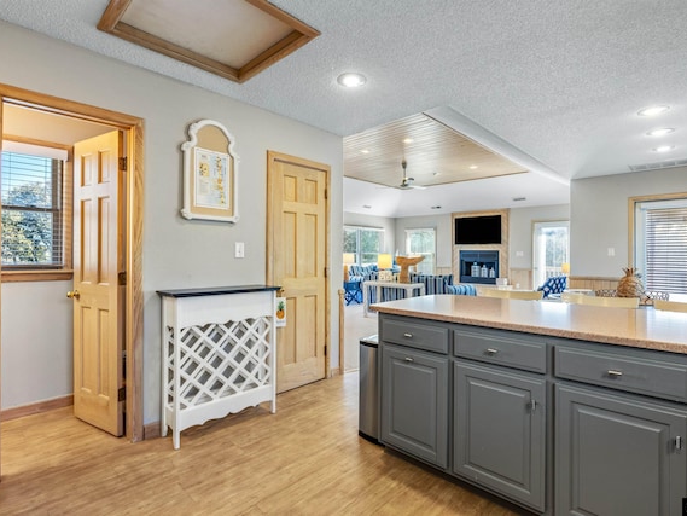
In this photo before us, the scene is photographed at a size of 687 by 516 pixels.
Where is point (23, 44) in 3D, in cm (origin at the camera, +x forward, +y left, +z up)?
(208, 171, 115)

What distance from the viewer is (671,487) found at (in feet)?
4.23

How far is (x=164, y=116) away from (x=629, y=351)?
9.56 feet

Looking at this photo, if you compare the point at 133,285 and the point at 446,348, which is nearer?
the point at 446,348

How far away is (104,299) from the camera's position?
8.61ft

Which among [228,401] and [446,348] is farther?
[228,401]

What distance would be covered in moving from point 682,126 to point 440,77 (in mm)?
2717

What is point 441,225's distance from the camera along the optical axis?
11.1m

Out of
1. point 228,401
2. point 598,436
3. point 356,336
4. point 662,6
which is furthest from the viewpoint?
point 356,336

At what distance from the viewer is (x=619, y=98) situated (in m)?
2.83

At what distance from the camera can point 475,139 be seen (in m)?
4.55

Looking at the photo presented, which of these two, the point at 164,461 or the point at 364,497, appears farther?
the point at 164,461

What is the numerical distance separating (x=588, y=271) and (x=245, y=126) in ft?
18.2

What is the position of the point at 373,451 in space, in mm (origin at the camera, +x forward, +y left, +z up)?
(2306, -187, -1185)

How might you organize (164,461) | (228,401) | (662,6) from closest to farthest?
(662,6), (164,461), (228,401)

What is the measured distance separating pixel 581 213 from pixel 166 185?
235 inches

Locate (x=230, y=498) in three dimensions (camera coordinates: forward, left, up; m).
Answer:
(1.88, 0.56, -1.19)

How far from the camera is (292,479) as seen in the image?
2032 millimetres

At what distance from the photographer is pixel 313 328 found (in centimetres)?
353

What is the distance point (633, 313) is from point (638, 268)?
4509mm

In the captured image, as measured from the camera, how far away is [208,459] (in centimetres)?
225

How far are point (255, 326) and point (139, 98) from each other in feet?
5.64

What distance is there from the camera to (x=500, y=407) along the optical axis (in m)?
1.73
